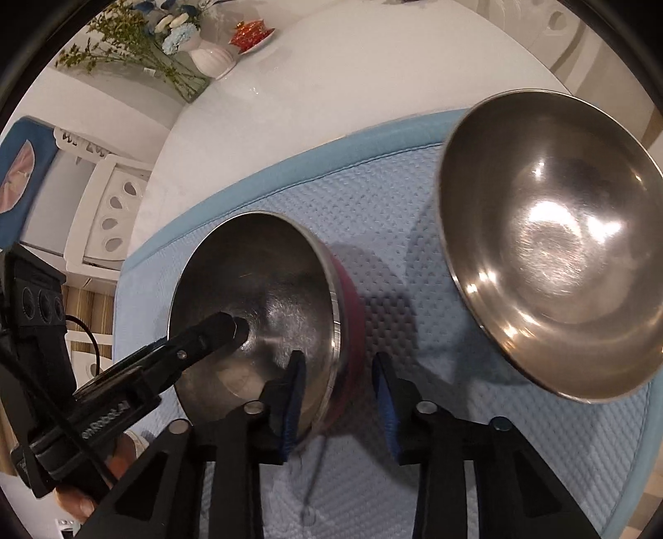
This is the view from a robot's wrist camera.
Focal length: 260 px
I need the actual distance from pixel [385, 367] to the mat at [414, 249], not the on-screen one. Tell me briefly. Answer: Straight line: 72 mm.
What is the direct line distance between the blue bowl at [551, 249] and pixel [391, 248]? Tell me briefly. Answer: Looks like 92 mm.
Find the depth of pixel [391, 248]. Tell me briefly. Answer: I'd estimate 145 mm.
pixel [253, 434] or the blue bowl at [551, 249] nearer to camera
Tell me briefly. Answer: Pixel [253, 434] is the nearer one.
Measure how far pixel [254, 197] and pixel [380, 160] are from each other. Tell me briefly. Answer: About 117 mm, straight-line.
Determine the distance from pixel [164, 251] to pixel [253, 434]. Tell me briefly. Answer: About 314 mm, straight-line.
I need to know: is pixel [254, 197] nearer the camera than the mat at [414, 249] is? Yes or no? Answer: no
